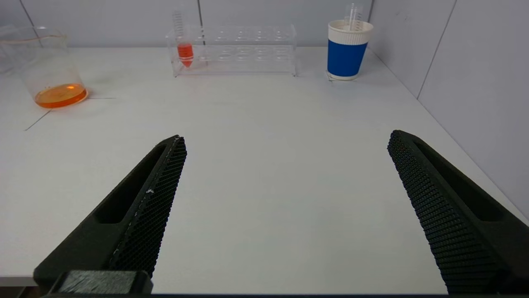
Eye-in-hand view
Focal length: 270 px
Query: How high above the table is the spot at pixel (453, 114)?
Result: Its height is 0.025 meters.
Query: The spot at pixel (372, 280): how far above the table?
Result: It's 0.000 meters up.
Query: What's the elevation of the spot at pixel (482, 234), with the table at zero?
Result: Its height is 0.154 meters.
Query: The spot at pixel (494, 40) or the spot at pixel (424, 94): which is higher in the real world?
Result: The spot at pixel (494, 40) is higher.
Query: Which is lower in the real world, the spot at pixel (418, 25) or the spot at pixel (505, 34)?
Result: It's the spot at pixel (418, 25).
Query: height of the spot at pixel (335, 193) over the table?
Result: Its height is 0.000 meters.
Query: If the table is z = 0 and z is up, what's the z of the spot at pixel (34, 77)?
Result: Its height is 0.053 meters.
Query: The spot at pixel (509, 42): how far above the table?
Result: It's 0.128 meters up.
